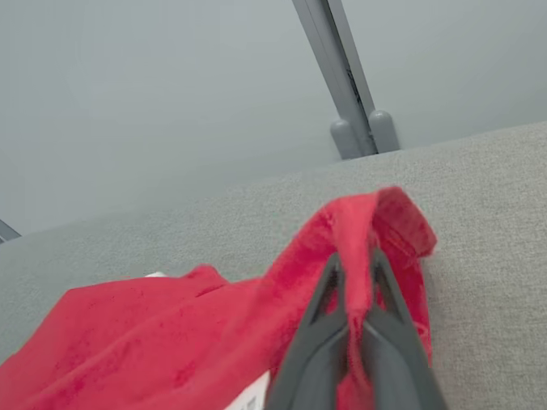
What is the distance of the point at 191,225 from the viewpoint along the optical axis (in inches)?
15.77

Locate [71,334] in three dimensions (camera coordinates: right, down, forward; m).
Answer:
(-0.121, 0.079, 0.263)

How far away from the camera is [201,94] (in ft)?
2.349

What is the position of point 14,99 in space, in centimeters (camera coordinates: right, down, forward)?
(-46.7, -19.1, 82.9)

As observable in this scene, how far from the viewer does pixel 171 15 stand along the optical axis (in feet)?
2.085

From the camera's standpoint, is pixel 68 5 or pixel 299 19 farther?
pixel 68 5

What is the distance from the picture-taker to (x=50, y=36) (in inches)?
28.16

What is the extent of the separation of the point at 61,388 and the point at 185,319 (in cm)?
7.0

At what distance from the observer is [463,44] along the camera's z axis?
1.753 feet

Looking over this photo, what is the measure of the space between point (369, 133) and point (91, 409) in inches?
23.17

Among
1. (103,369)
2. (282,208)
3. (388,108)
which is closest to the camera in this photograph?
(103,369)

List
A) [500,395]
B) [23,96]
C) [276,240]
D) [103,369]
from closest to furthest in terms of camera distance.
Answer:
1. [500,395]
2. [103,369]
3. [276,240]
4. [23,96]

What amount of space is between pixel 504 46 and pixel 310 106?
30.8 cm

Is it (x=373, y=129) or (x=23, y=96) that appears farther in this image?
(x=23, y=96)

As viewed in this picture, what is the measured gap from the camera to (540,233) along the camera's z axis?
21.3 cm

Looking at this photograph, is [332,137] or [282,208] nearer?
[282,208]

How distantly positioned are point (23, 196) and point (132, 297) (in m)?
0.918

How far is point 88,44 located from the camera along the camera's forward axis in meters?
0.708

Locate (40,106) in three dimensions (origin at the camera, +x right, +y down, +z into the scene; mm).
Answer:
(-423, -180, 828)

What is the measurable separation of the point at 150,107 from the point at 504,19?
0.589 m

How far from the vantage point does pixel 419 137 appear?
65.3 centimetres

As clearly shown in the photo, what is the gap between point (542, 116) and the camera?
1.855ft

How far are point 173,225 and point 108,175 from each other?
561mm
